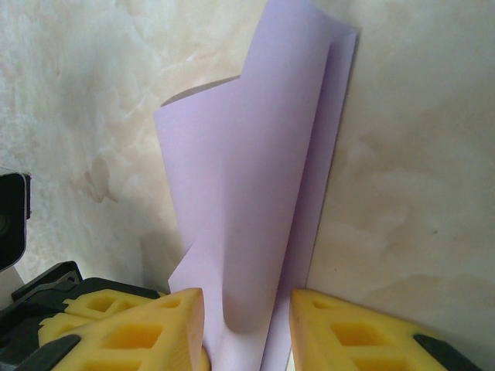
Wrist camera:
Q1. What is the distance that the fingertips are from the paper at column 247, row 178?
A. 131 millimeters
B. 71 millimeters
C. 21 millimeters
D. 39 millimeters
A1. D. 39 millimeters

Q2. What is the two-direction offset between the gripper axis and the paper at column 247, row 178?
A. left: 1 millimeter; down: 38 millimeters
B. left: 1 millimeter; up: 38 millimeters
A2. B. left: 1 millimeter; up: 38 millimeters

